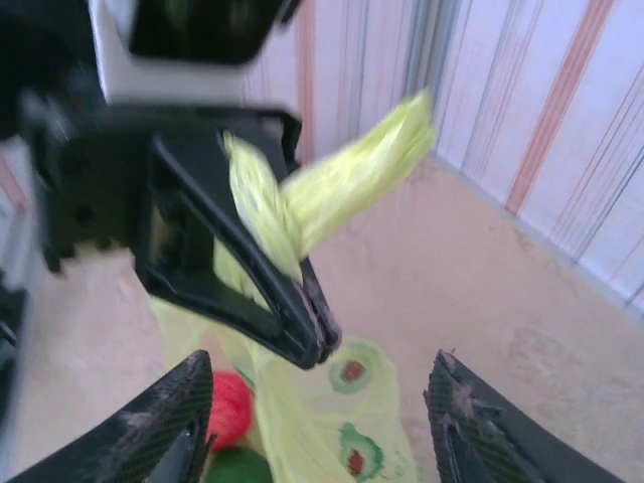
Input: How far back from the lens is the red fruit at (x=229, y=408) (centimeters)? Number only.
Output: 34.6
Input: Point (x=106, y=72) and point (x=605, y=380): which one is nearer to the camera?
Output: point (x=106, y=72)
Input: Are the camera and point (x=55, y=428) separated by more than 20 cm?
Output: Yes
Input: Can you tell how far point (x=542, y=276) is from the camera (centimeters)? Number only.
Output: 56.1
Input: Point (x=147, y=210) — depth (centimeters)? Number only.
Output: 13.3
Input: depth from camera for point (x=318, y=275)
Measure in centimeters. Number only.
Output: 55.9
